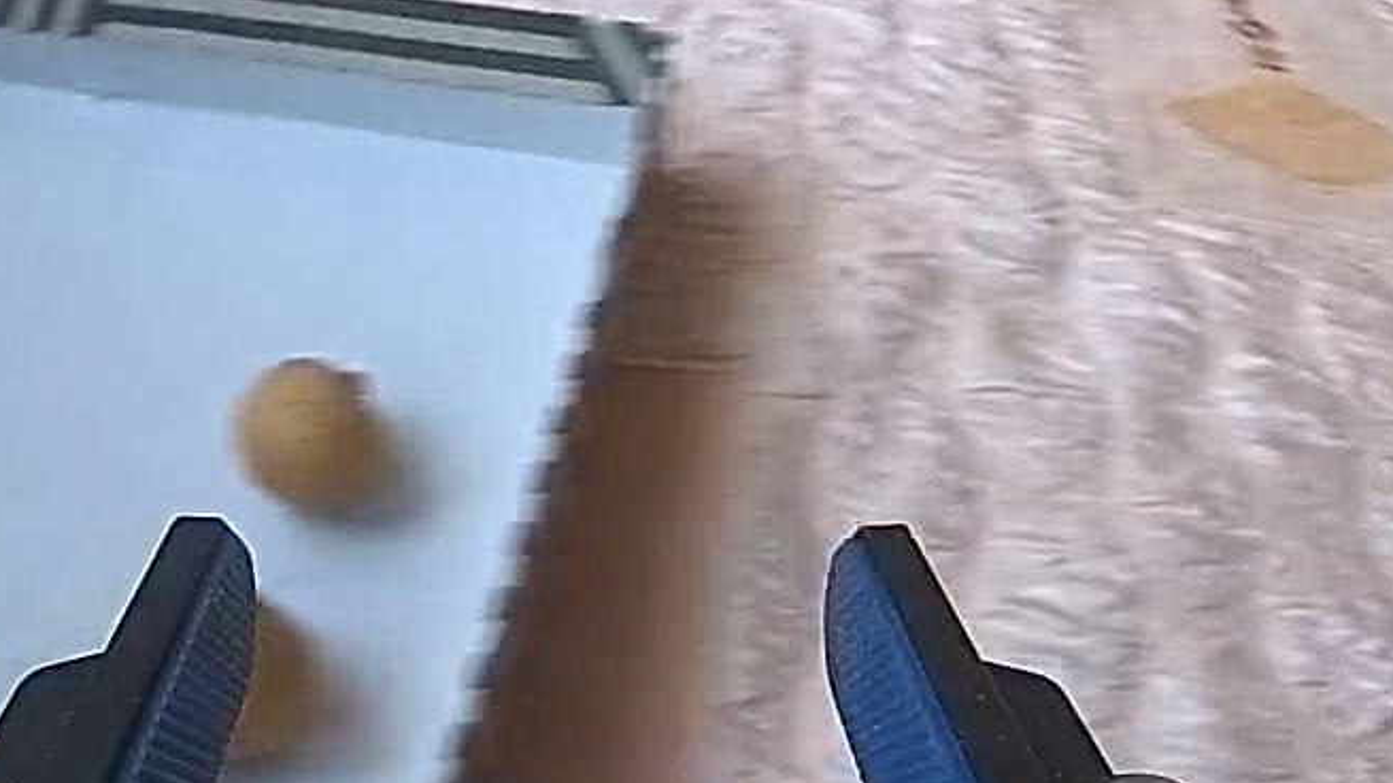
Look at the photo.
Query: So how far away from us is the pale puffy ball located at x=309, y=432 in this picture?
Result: about 20.3 cm
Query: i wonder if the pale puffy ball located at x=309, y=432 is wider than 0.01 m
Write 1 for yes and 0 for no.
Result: 1
